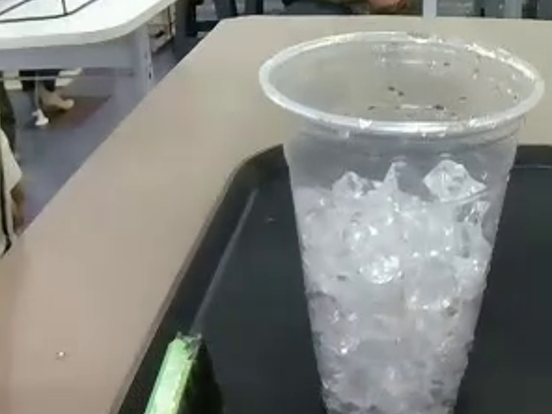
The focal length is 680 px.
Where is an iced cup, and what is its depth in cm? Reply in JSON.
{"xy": [403, 142], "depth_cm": 18.8}
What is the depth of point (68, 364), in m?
0.293
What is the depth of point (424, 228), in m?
0.207
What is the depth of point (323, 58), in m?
0.243
